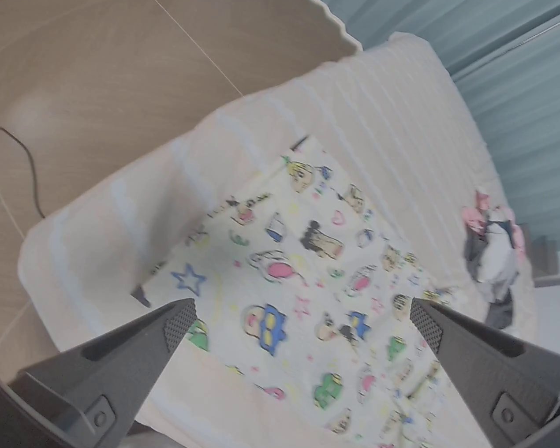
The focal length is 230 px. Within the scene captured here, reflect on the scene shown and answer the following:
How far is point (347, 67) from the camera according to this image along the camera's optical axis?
0.40 m

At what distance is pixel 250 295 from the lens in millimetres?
230

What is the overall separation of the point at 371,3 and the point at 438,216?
4.614 ft

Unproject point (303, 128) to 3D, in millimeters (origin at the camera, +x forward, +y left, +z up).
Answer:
(306, -32, 136)

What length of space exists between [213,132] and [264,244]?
14.1 centimetres

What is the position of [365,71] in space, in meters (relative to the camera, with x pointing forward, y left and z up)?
(0.425, -0.192, 0.345)

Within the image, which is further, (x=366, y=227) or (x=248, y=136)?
(x=366, y=227)

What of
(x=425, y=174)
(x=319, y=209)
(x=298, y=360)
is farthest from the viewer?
(x=425, y=174)

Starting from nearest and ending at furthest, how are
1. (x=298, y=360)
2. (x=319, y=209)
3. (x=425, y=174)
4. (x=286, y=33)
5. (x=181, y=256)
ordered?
(x=181, y=256) < (x=298, y=360) < (x=319, y=209) < (x=425, y=174) < (x=286, y=33)

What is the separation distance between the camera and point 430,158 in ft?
1.60

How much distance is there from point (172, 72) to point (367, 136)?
68.3cm

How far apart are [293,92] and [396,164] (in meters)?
0.24

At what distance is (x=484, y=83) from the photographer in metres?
0.82

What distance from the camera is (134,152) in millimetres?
568

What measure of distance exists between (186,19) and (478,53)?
1485mm

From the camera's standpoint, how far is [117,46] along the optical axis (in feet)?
1.79

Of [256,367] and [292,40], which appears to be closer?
[256,367]

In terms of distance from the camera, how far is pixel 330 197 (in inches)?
11.94

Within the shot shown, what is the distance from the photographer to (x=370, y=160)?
0.36m

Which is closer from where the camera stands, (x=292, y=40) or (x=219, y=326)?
(x=219, y=326)

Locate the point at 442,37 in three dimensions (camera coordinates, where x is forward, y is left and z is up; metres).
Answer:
(0.820, -0.898, 1.023)

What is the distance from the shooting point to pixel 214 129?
0.25 m

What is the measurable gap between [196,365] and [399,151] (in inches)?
19.04
